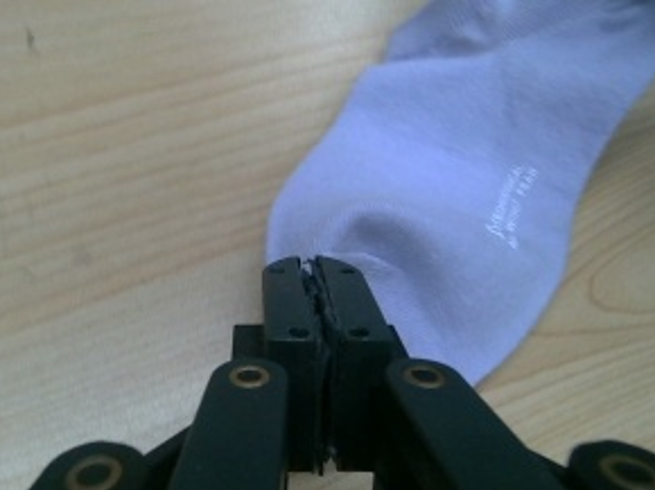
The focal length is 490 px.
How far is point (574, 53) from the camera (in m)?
0.169
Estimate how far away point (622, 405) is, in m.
0.140
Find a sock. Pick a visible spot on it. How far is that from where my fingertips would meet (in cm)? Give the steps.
Where the fingertips would meet: pixel (299, 303), depth ≈ 11.4 cm
Sock: pixel (434, 186), depth ≈ 16.0 cm
Forward = object depth - fingertip depth = 16.0 - 11.4 = 4.6 cm
Right of the fingertips ≈ 4.8 cm
Down from the fingertips ≈ -3.5 cm
Distance = √(forward² + right² + down²) = √(4.6² + 4.8² + (-3.5)²) = 7.5 cm
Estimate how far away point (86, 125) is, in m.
0.173
